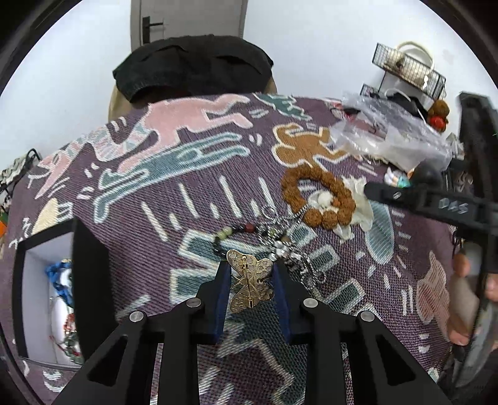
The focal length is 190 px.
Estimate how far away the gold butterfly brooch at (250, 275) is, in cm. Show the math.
True size ≈ 4.2 cm
Edges: (249, 254), (252, 307)
Apparent size = √((252 - 249)² + (307 - 254)²) = 53 px
Distance = focal length · true size / apparent size = 190 · 4.2 / 53 = 15.1 cm
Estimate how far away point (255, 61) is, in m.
0.429
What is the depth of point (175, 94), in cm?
42.0
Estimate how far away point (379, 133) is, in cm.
28.2
